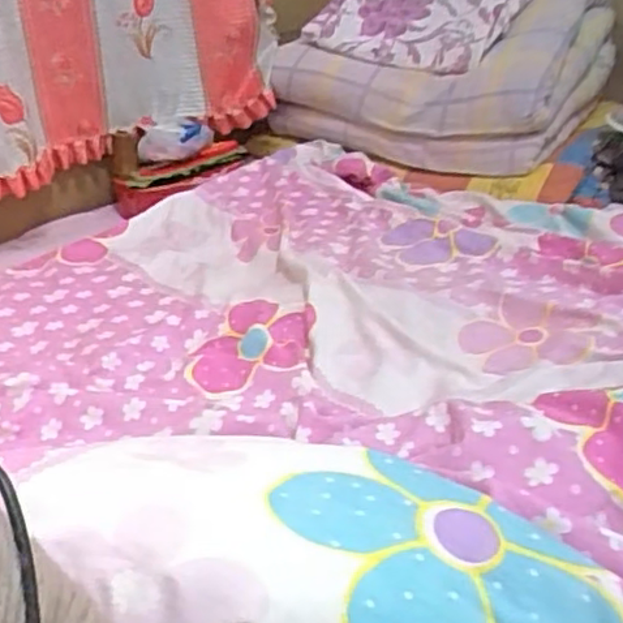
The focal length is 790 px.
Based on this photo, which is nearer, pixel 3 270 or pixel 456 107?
pixel 3 270

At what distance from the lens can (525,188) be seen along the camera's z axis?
4.660 ft

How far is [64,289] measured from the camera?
1.189 m

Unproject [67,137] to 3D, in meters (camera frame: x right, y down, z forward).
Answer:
(-0.477, -0.340, 1.514)

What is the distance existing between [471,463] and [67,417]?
44.3cm

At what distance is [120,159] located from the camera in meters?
1.606

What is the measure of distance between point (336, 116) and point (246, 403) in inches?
37.48

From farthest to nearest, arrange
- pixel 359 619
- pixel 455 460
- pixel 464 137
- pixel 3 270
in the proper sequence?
pixel 464 137, pixel 3 270, pixel 455 460, pixel 359 619

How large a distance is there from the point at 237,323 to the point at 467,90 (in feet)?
2.342

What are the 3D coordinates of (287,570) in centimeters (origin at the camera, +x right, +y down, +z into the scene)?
(-1.4, 14.4, 44.0)

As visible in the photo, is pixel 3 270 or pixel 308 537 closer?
pixel 308 537

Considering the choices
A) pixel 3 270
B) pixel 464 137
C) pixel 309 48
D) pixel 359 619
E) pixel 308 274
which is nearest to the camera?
pixel 359 619

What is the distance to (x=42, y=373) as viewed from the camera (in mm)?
932

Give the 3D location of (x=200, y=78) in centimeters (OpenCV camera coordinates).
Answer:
(-23.7, -49.5, 165.5)

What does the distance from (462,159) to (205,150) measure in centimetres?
50.5

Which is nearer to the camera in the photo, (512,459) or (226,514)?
(226,514)

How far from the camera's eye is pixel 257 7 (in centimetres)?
168.1

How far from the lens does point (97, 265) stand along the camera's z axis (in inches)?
49.67

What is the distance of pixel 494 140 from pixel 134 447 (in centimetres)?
104.8

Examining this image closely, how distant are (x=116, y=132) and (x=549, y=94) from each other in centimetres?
83.5

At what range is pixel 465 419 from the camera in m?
0.620

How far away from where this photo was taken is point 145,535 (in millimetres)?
448

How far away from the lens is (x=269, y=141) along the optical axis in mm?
1761
